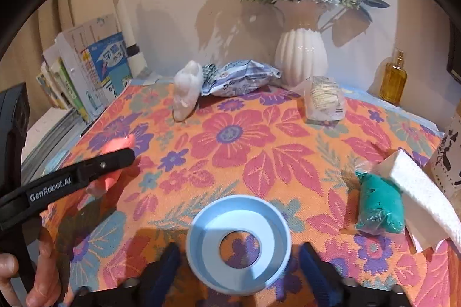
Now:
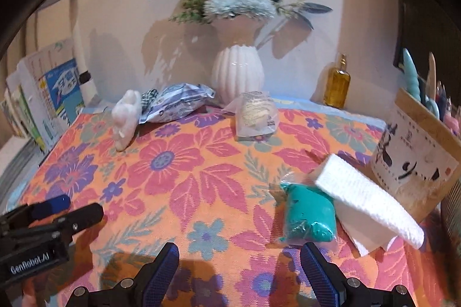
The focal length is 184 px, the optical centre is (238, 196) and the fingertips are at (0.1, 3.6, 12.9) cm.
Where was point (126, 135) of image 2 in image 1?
[189, 105]
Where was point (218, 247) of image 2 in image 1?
[296, 228]
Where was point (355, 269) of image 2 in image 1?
[410, 265]
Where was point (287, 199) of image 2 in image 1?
[361, 187]
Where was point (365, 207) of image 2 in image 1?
[429, 205]
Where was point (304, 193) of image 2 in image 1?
[379, 183]
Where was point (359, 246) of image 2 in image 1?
[416, 243]
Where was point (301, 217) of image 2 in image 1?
[378, 206]
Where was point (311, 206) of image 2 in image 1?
[387, 197]
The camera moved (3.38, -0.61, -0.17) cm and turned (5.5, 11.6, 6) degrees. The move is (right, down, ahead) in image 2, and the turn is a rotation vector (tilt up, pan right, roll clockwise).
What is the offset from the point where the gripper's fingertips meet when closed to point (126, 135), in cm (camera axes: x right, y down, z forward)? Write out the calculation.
Match in image 1: (189, 105)
Lens distortion: too large to triangulate
Depth by eye ≈ 20.9 cm
Right of the camera ≈ -15.3 cm
Down from the camera ≈ -8.3 cm
Offset = (right, down, depth) − fingertips = (-15.3, -8.3, 20.9) − (0.1, 3.6, 12.9) = (-15.4, -11.9, 8.0) cm
Is that point where the fingertips would close? no
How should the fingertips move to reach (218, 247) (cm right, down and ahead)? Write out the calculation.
Match in image 1: (296, 228)
Lens distortion: small
Corrected for the turn = (296, 228) rotated by (-5.5, -11.6, -6) degrees = (262, 241)
Disparity in x = 262 − 218 = 44 px
Pixels from centre = 262 − 238 = 24 px
Depth = (focal length × move right − pixels from centre × move ahead) / disparity = (184 × 3.38 − 24 × (-0.17)) / 44 = (621.92 − (-4.08)) / 44 = 626 / 44 = 14.2 cm
Right of the camera ≈ -1.5 cm
Down from the camera ≈ 4.1 cm
Offset = (right, down, depth) − fingertips = (-1.5, 4.1, 14.2) − (0.1, 3.6, 12.9) = (-1.6, 0.5, 1.3) cm
Is that point where the fingertips would close? maybe
